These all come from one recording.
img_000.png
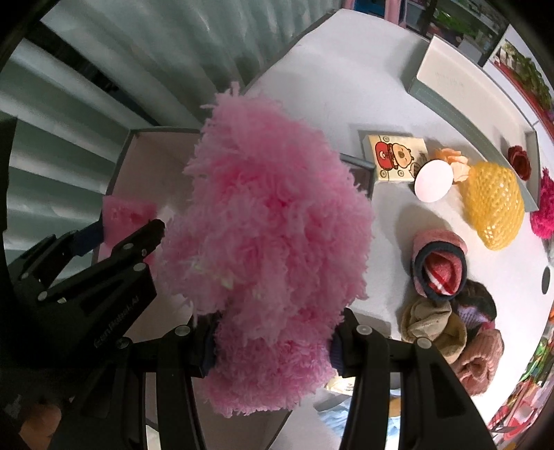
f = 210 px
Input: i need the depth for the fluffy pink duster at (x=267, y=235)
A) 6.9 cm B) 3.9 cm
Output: A
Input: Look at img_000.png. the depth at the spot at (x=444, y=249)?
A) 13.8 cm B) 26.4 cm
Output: A
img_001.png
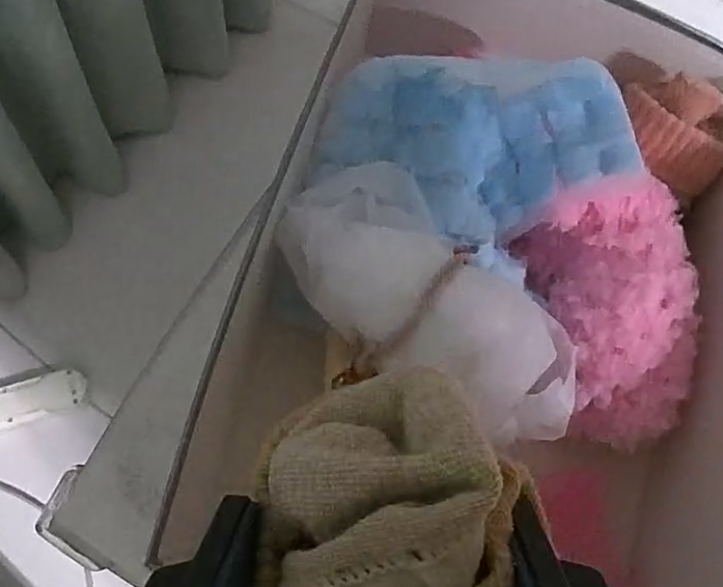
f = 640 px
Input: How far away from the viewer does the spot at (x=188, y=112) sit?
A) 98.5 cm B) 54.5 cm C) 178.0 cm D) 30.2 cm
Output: A
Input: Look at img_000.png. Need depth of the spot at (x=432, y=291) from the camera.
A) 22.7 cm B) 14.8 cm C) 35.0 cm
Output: B
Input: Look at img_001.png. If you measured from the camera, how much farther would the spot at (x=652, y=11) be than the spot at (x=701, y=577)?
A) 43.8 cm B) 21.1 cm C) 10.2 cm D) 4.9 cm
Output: D
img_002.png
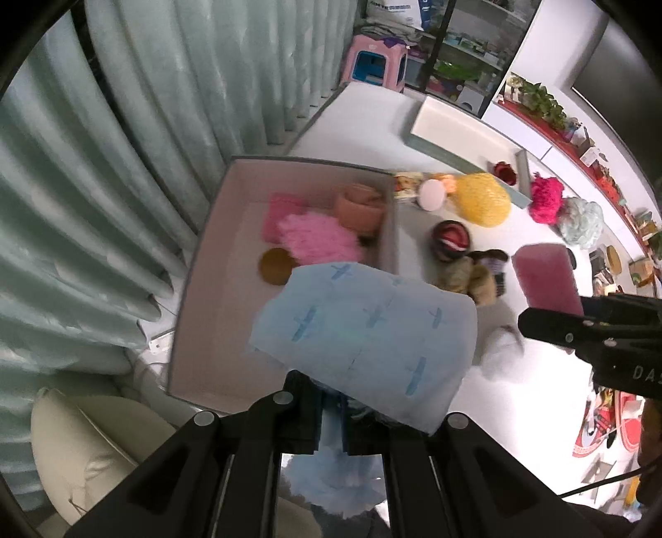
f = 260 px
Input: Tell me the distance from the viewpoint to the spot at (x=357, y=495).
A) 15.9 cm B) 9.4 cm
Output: B
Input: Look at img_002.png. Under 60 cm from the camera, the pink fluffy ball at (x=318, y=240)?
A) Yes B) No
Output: A
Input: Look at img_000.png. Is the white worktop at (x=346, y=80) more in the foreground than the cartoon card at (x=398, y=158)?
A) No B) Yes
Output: A
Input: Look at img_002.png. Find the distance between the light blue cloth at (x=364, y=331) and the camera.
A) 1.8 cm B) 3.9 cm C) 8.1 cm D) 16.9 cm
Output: C
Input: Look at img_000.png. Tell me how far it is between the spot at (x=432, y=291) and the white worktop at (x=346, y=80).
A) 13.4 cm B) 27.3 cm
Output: B
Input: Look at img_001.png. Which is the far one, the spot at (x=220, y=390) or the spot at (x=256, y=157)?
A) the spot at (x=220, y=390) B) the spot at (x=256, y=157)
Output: B
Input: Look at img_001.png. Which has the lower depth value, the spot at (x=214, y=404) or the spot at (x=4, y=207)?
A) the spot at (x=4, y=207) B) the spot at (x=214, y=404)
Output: B
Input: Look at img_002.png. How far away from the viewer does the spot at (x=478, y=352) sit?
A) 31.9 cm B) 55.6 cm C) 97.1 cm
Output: A
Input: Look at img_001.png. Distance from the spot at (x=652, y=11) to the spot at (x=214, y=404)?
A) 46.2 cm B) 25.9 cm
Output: B
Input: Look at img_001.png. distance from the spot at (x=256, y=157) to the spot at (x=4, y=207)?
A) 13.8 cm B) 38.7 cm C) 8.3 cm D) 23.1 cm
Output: B
